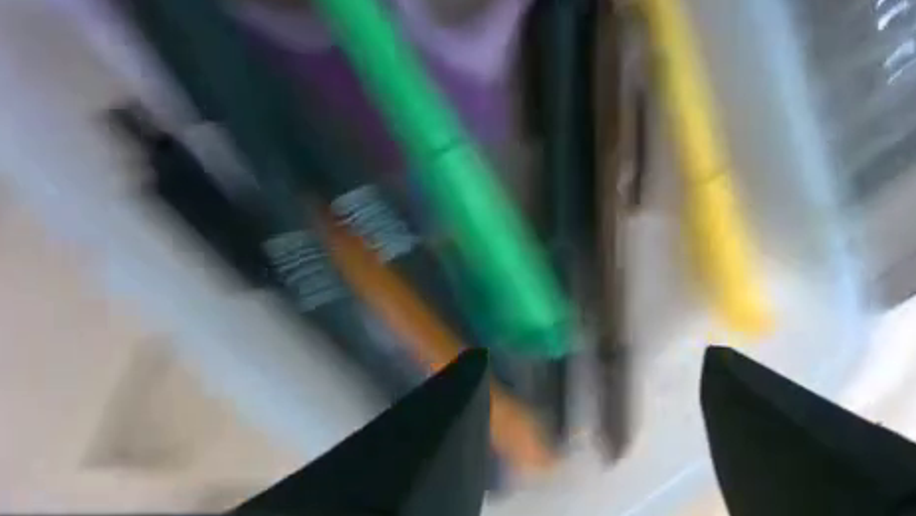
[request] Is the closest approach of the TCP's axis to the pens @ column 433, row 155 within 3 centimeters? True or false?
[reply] false
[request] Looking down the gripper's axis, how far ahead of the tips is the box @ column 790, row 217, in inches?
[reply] around 3.6 inches
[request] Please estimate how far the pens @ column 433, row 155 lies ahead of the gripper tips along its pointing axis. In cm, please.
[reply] around 4.0 centimeters
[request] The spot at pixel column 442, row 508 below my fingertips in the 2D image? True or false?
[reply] true
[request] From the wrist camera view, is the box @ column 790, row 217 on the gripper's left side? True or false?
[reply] false
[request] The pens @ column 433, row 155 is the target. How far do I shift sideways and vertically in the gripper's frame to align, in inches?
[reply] 1.4 inches left, then 1.2 inches up
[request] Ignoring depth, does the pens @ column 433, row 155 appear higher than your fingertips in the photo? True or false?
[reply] true
